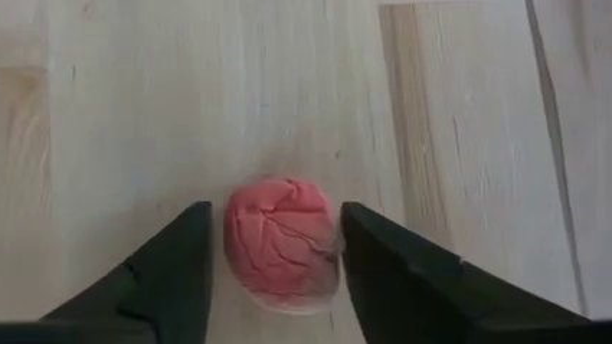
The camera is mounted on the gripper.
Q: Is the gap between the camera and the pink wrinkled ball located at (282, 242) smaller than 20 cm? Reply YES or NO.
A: YES.
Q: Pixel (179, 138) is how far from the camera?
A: About 11.6 cm.
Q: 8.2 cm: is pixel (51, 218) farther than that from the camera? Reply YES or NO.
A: YES.
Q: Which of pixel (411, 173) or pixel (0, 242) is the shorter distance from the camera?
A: Pixel (0, 242).
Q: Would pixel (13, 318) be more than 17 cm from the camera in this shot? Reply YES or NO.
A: NO.
